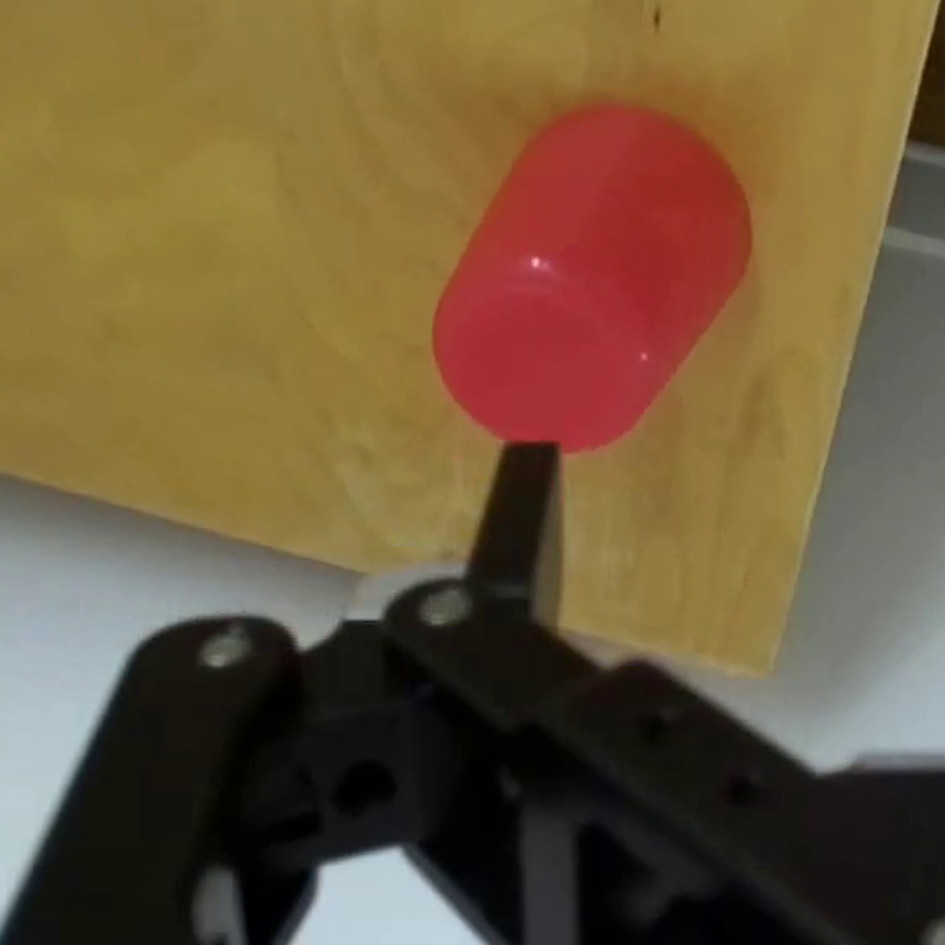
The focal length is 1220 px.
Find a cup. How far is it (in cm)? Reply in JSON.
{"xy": [595, 273], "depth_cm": 28.8}
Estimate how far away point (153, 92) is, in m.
0.385
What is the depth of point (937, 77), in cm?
109.5
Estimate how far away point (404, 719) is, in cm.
11.2
